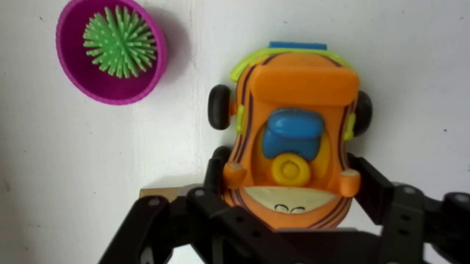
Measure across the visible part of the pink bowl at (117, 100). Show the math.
Physical size: about 5.7 cm
Edges: (57, 52), (166, 52)
Size in pixels = 166 - 57 = 109 px
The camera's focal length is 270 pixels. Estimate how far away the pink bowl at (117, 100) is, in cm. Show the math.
Distance = focal length * physical size / size in pixels = 270 * 5.7 / 109 = 14.1 cm
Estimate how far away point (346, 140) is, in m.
0.139
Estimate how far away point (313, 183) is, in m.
0.138
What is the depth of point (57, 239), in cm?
23.8
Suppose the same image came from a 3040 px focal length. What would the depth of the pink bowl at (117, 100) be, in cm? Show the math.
Distance = focal length * physical size / size in pixels = 3040 * 5.7 / 109 = 159.0 cm
